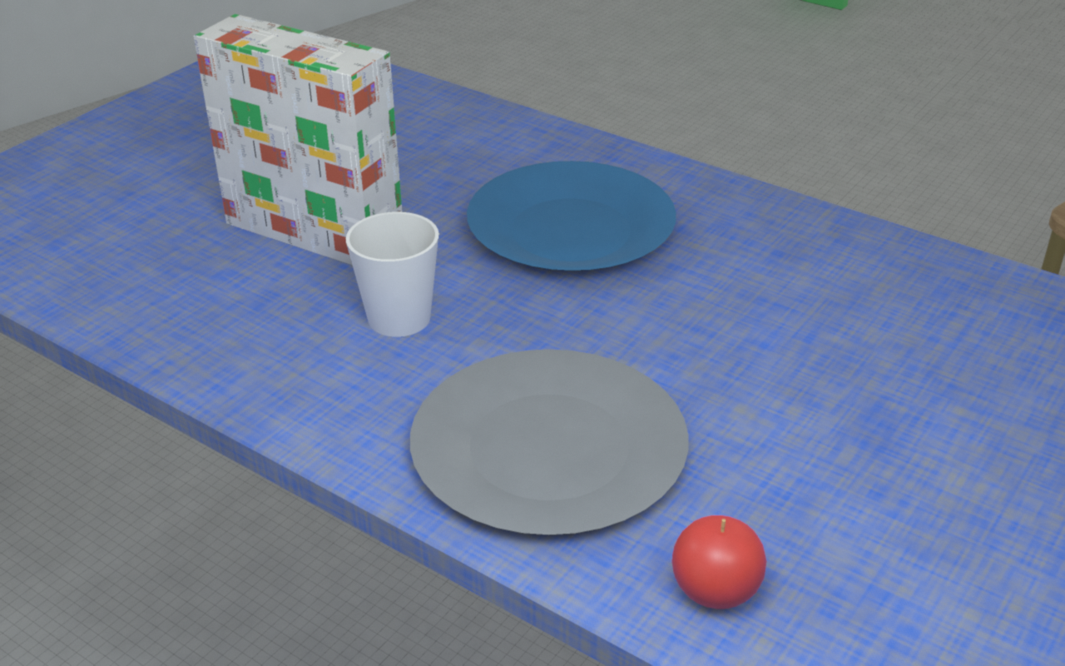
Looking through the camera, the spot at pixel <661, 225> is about 1.24 meters away.
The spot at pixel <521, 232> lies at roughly 1.26 meters from the camera.
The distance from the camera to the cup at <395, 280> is 1.08 meters.
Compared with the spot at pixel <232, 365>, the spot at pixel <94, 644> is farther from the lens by 0.81 meters.
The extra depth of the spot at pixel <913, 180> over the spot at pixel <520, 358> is 1.92 meters.
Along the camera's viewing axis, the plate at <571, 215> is 1.28 meters out.
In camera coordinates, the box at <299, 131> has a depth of 1.16 meters.
